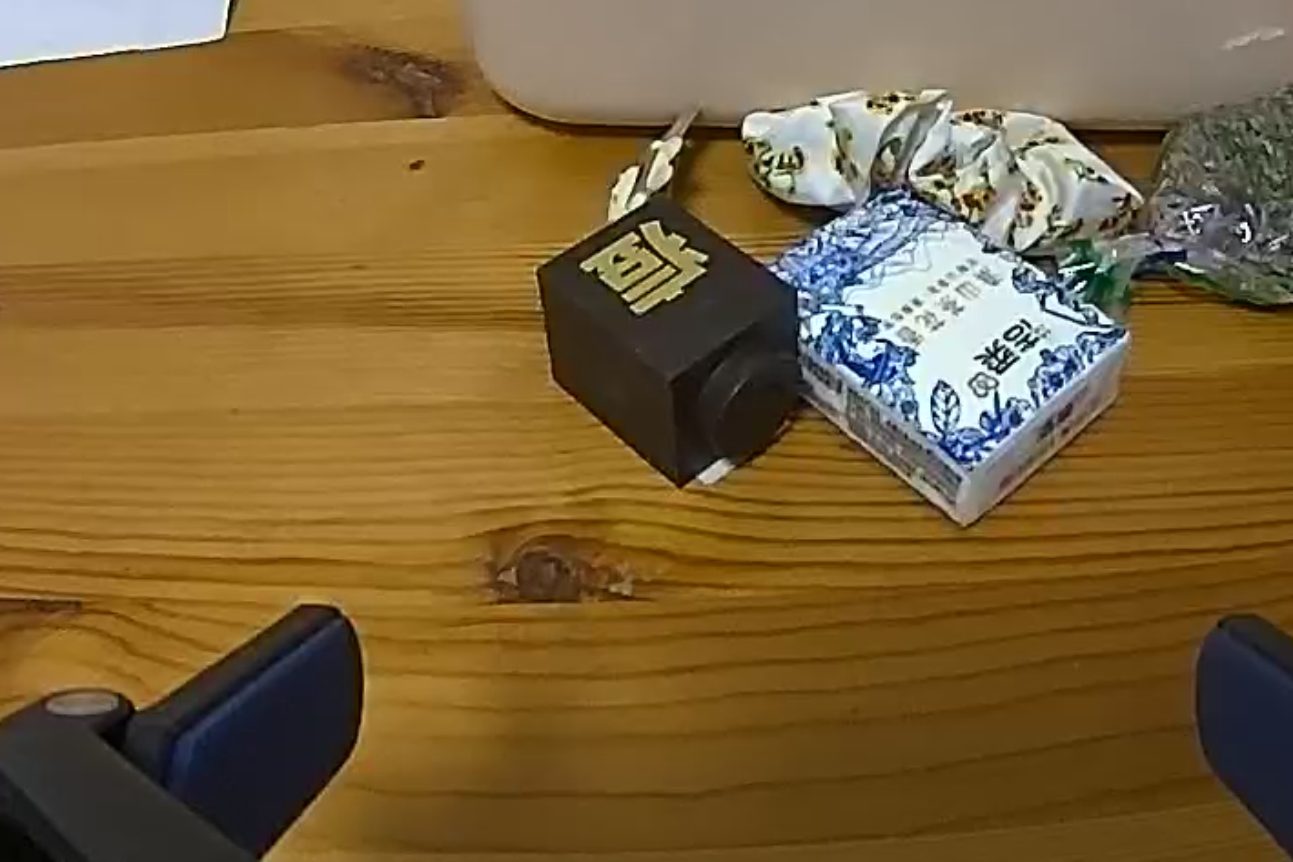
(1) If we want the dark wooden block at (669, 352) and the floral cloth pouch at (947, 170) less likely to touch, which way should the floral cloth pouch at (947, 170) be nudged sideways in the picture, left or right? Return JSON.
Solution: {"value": "right"}
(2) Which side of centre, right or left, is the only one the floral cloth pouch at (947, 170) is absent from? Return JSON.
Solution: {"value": "left"}
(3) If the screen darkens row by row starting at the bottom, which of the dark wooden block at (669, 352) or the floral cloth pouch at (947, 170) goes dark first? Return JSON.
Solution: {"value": "the dark wooden block"}
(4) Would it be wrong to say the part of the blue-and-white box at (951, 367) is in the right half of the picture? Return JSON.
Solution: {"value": "no"}
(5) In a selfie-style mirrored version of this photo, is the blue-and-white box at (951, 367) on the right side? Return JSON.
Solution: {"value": "no"}
